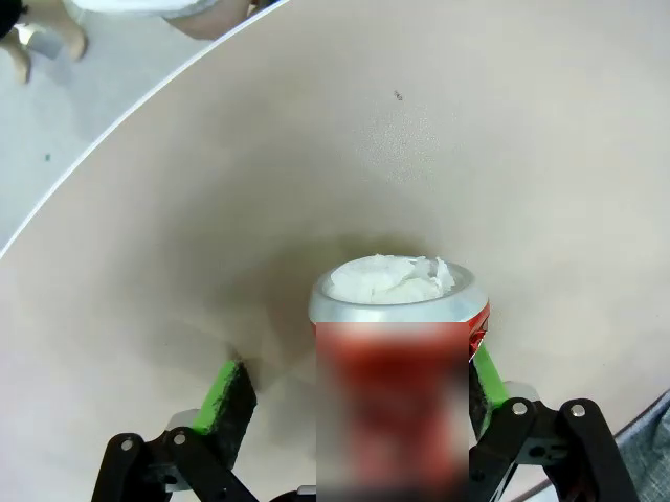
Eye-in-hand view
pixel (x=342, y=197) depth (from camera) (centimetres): 12
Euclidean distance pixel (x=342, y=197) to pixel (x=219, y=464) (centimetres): 9
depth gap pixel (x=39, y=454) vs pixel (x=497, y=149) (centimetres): 3
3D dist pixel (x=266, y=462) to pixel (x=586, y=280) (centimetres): 17
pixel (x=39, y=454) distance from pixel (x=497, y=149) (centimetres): 28
